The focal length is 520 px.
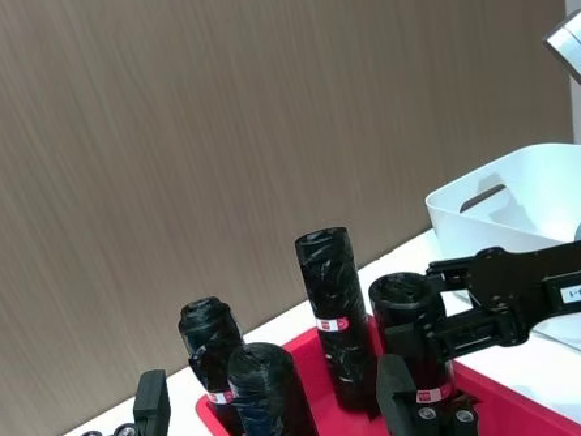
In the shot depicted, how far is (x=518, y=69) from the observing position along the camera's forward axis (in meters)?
0.798

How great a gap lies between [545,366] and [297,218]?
307mm

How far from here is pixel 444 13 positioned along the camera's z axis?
70.2 centimetres

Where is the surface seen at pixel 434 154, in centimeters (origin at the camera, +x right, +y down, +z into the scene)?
(20.1, -9.0, 74.2)

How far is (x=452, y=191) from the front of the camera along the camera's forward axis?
59.6 cm

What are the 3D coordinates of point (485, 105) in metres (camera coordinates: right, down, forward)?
(0.285, -0.166, 0.776)

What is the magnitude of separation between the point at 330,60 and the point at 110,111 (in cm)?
27.3

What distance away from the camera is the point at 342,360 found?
0.444 metres

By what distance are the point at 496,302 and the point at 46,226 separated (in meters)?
0.411

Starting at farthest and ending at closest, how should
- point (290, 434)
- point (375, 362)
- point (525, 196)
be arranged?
point (525, 196) > point (375, 362) > point (290, 434)

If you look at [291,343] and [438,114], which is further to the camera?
[438,114]

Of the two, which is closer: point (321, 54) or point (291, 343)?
point (291, 343)

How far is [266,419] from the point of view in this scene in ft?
0.966

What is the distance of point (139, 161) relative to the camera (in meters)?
0.530

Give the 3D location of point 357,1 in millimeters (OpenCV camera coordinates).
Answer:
(80, -263, 628)

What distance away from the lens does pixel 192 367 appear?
14.60 inches

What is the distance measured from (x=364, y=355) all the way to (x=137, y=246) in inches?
10.38

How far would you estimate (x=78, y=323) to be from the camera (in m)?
0.529

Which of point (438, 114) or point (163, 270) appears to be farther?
point (438, 114)

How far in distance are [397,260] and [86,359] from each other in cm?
41.3

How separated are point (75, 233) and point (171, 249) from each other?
106mm

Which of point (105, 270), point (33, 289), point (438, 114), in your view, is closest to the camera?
point (33, 289)

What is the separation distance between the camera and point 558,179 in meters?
0.634
